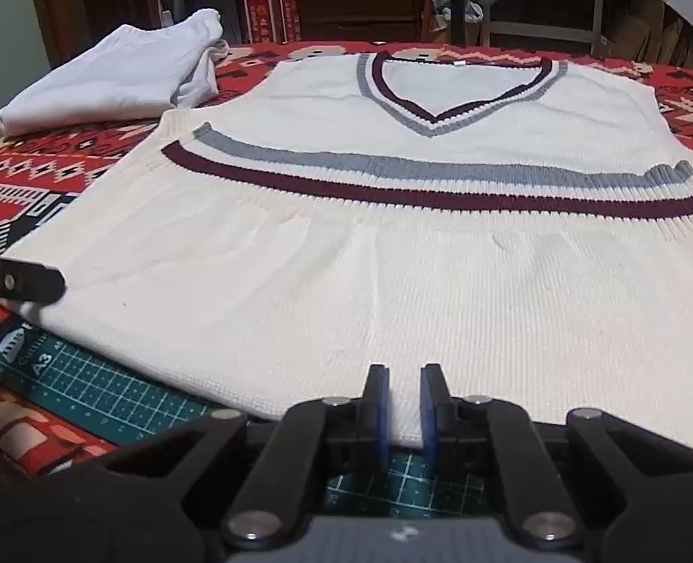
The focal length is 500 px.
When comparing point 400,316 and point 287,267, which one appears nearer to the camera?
point 400,316

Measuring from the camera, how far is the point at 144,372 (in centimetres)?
19.4

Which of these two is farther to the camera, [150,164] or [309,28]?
[309,28]

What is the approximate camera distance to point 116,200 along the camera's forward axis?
0.966 ft

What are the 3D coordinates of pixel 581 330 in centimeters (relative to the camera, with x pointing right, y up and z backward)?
(8.9, -2.0, -17.6)

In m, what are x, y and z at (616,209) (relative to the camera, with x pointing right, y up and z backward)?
(0.139, 0.037, -0.229)

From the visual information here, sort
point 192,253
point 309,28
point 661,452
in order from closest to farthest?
point 661,452 < point 192,253 < point 309,28

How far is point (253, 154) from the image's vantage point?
1.038 ft

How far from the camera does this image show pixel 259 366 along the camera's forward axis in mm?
187

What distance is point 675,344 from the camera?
162mm

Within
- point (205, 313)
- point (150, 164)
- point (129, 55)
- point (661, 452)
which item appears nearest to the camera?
point (661, 452)

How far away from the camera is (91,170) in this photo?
372mm

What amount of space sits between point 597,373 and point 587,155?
17.8 centimetres

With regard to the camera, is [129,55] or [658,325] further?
[129,55]

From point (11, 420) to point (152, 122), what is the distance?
0.327m

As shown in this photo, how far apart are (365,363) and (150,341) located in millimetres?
94

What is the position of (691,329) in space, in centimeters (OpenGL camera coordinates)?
(13.7, -2.1, -16.5)

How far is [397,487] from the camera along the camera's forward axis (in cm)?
14.4

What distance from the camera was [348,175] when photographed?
28.4 centimetres

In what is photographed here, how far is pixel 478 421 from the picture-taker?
9.4 centimetres

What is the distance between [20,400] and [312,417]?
181mm

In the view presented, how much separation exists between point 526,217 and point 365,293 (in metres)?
0.091
